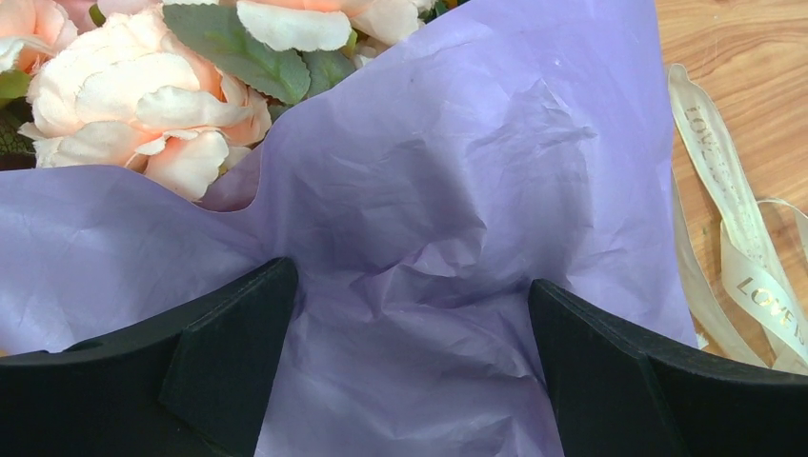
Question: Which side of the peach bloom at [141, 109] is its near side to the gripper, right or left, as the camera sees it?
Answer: right

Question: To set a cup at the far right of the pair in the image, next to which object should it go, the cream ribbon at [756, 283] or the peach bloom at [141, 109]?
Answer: the cream ribbon

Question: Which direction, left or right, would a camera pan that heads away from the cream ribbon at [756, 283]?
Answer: left

